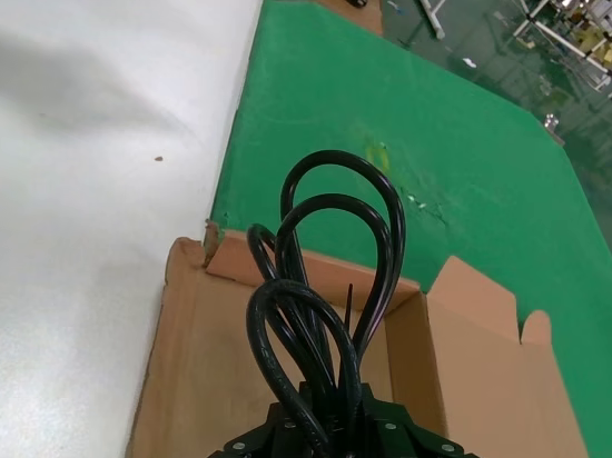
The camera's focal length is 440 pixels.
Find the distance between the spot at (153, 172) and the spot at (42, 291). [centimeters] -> 13.7 centimeters
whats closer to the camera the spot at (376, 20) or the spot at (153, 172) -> The spot at (153, 172)
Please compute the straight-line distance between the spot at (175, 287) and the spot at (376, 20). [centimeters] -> 156.4 centimeters
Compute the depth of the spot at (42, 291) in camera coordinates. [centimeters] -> 29.1 centimeters
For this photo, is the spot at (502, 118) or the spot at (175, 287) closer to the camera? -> The spot at (175, 287)
